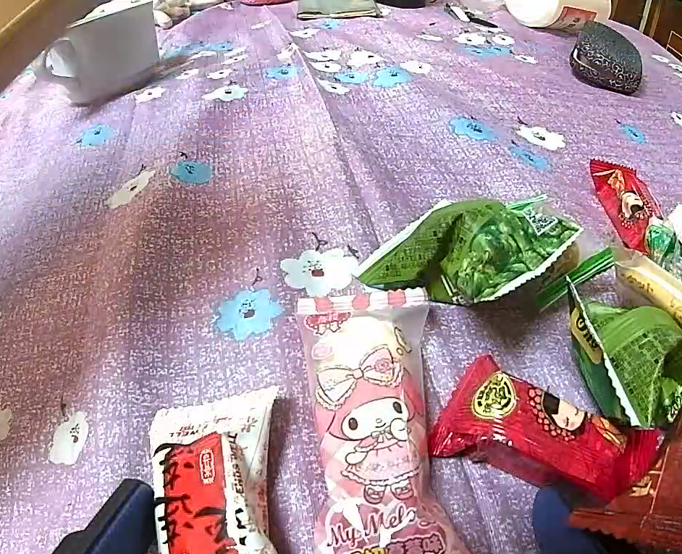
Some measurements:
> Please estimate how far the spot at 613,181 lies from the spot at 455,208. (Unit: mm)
110 millimetres
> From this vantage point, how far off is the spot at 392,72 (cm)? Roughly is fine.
27 centimetres
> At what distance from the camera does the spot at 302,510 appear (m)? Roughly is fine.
0.10 metres
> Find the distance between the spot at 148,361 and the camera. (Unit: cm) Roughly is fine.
13 centimetres
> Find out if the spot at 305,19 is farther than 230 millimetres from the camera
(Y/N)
Y
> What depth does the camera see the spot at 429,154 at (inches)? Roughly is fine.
8 inches
